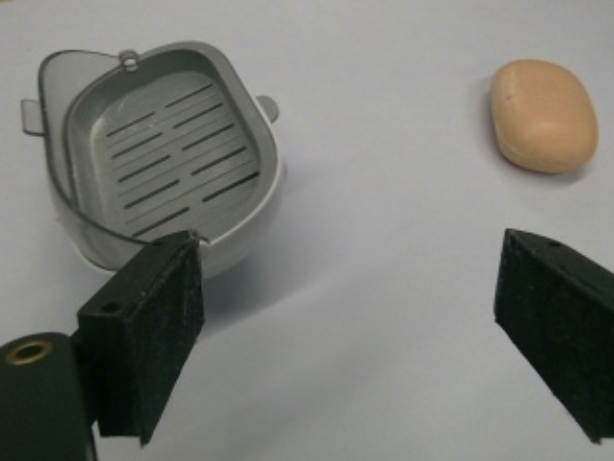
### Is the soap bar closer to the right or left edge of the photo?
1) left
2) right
2

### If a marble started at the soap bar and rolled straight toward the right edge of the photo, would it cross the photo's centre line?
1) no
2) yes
1

